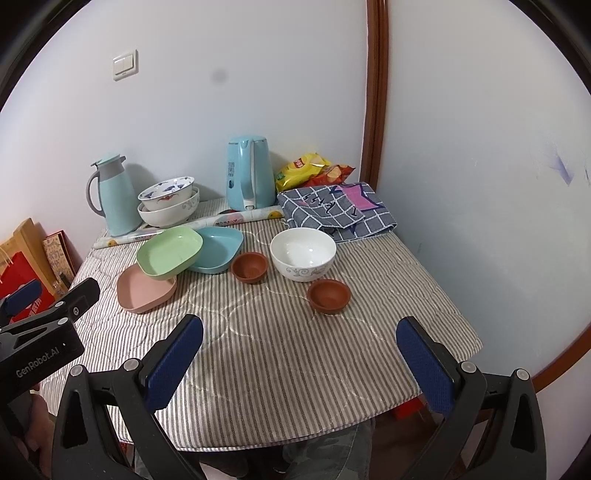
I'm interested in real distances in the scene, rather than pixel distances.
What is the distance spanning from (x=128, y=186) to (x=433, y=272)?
3.093 ft

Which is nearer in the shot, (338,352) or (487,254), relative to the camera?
(338,352)

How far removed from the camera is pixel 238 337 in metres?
0.331

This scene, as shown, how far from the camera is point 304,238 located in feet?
1.529

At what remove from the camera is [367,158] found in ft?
2.477

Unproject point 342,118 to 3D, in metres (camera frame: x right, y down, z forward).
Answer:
(0.147, -0.456, 0.675)

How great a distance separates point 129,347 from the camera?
0.287m

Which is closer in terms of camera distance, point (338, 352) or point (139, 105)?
point (338, 352)

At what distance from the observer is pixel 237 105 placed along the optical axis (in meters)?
0.568

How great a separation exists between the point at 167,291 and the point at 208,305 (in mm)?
94

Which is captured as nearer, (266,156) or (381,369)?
(381,369)

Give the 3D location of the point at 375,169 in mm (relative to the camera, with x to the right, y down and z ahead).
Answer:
(279, -302, 768)

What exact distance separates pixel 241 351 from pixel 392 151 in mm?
715

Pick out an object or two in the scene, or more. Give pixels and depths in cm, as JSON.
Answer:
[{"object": "white bowl", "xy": [303, 254], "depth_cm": 45.8}]

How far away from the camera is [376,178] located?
0.789 metres

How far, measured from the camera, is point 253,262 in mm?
444

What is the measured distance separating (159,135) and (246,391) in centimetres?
71.8

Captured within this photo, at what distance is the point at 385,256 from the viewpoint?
49.5 cm
